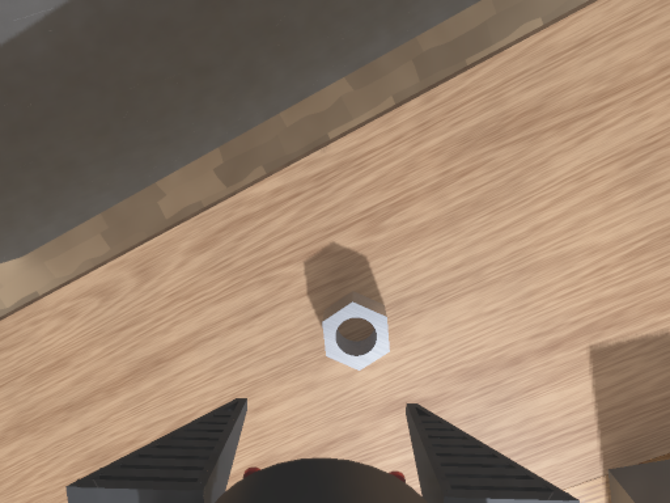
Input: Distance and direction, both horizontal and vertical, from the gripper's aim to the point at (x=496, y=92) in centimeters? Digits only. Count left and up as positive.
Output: (-7.9, 12.4)
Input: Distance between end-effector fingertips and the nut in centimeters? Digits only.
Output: 5.7
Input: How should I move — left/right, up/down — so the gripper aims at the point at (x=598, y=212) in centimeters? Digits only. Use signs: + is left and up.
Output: (-13.3, 6.7)
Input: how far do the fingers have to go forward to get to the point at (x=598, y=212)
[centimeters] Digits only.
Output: 5.9
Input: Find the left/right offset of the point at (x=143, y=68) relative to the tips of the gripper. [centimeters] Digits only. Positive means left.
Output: 20.0
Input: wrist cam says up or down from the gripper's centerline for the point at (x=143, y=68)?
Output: up
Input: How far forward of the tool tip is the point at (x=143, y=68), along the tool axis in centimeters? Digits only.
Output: 33.1
